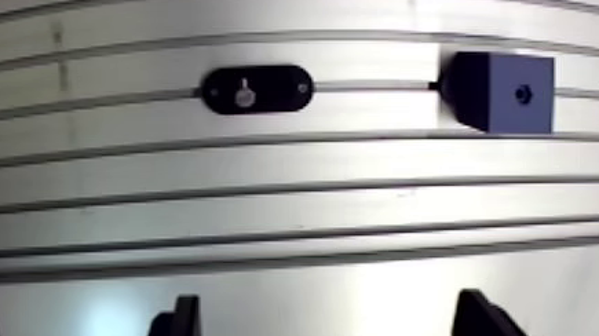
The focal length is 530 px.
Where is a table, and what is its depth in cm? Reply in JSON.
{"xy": [276, 208], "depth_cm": 52.8}
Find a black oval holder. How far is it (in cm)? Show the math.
Position in the image: (282, 88)
Opposite edges: (253, 66), (255, 113)
Size in the image = sqrt((255 - 253)^2 + (113 - 66)^2) = 47 px
Actual size: about 4.5 cm
Depth = focal length * actual size / size in the image = 530 * 4.5 / 47 = 50.7 cm
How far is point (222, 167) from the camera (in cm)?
51.3
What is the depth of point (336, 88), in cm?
49.3
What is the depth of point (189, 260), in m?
0.546
